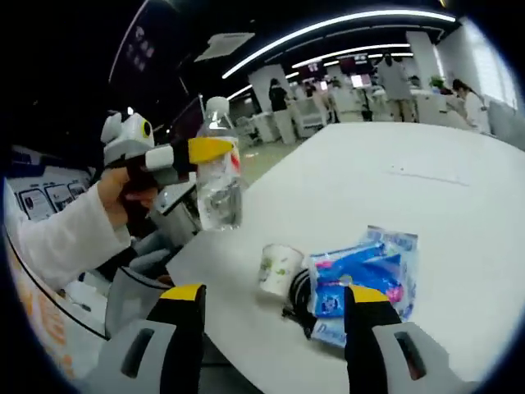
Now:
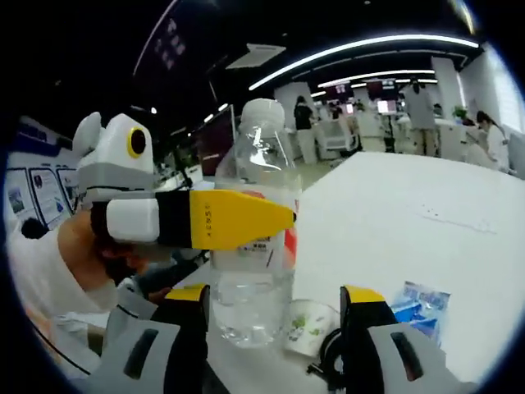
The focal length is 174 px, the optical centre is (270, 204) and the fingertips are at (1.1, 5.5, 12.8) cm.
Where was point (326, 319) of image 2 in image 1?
[290, 260]
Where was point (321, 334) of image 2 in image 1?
[288, 275]
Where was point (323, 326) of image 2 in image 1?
[288, 267]
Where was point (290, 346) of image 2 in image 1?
[261, 287]
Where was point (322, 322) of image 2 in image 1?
[287, 263]
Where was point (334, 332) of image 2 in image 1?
[302, 275]
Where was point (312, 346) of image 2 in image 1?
[280, 285]
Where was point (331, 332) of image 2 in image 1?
[298, 274]
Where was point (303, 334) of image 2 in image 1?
[270, 274]
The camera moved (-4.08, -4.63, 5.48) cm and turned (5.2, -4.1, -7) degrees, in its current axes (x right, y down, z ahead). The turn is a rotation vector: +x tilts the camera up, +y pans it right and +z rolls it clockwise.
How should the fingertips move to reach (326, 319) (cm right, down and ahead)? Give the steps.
In image 1: (290, 260)
Lens distortion: too large to triangulate
Depth ≈ 19.4 cm
Right of the camera ≈ 7.8 cm
Down from the camera ≈ 16.0 cm
From the fingertips = (right, down, depth) - fingertips = (7.8, 16.0, 19.4) - (1.1, 5.5, 12.8) = (6.7, 10.5, 6.6) cm
Between the fingers? no
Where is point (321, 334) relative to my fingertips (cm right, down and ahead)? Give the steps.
In image 1: (288, 275)
Lens distortion: too large to triangulate
Depth ≈ 18.2 cm
Right of the camera ≈ 7.1 cm
Down from the camera ≈ 17.8 cm
From the fingertips = (right, down, depth) - fingertips = (7.1, 17.8, 18.2) - (1.1, 5.5, 12.8) = (6.0, 12.3, 5.4) cm
Between the fingers? no
